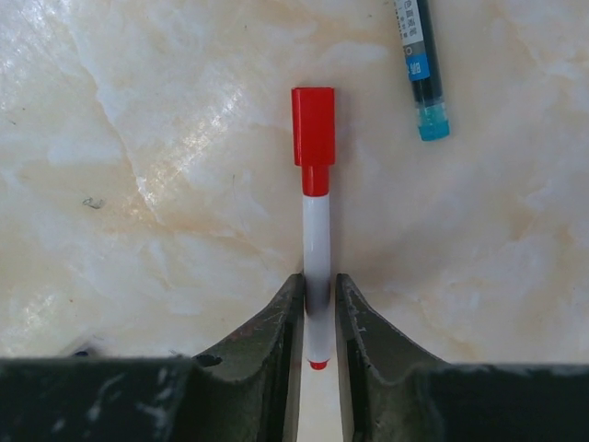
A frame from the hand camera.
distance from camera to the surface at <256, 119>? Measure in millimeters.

The distance from the camera to the surface at <256, 119> is 132 mm.

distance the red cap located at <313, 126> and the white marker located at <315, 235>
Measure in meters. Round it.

The 3D distance between the red cap located at <313, 126> and the white marker located at <315, 235> comes to 0.04 m.

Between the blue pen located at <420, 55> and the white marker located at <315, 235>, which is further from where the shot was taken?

Comparing the white marker located at <315, 235> with the blue pen located at <420, 55>, the object at greater depth is the white marker.

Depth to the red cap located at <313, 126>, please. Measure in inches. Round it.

The z-distance from the camera to the red cap located at <313, 126> is 5 in.

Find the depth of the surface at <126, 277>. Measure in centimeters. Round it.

The distance from the camera to the surface at <126, 277> is 15 cm.

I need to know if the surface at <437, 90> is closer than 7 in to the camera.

Yes

